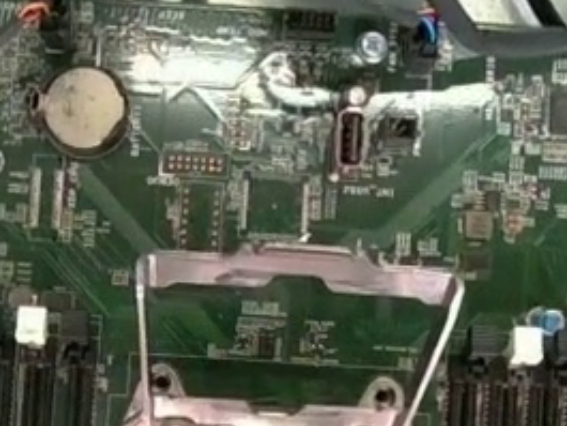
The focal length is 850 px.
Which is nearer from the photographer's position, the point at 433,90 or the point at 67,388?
the point at 67,388

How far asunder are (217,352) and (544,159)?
9.6 cm

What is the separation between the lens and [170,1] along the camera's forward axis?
22.1 centimetres

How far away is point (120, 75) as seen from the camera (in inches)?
8.54

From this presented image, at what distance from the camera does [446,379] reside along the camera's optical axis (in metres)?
0.210

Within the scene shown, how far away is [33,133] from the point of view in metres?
0.212

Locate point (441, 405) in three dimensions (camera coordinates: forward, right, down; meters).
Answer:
(0.209, 0.039, 0.048)

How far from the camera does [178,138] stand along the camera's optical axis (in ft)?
0.708

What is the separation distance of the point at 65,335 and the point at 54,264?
2.3 cm

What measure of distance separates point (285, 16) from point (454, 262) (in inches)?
2.94

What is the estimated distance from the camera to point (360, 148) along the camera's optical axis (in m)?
0.206

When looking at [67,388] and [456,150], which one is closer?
[67,388]

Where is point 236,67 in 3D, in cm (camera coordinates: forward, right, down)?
(22.0, -1.2, -3.6)

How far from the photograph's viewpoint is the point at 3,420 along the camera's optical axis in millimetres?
198

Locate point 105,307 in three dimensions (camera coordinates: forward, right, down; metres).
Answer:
(0.208, -0.044, 0.023)

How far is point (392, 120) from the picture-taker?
0.213 metres

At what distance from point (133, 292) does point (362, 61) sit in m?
0.082

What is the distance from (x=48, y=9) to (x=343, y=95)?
73 millimetres

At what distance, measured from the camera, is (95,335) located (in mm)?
205

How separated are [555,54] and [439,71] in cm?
3.0
